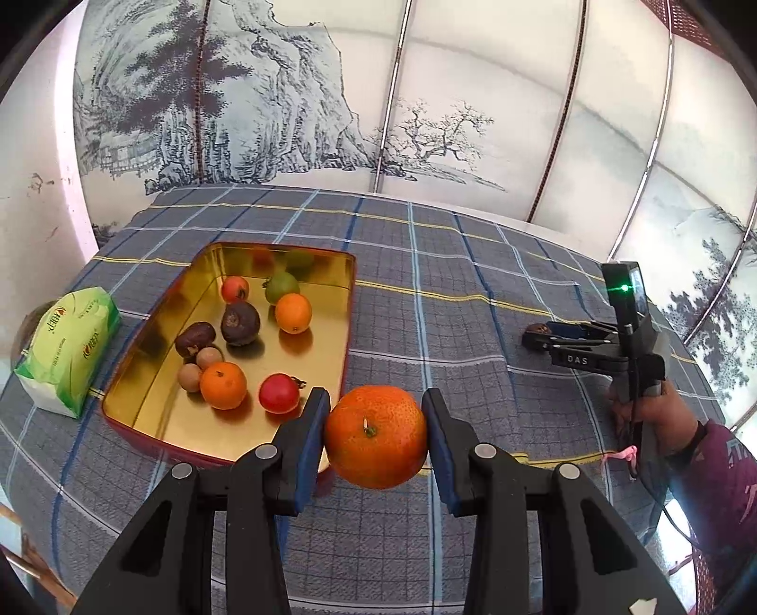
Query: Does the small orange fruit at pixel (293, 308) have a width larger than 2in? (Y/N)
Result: N.
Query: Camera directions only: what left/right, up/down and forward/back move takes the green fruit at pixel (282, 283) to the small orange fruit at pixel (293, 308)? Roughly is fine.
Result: Right by 1in, then down by 1in, then back by 1in.
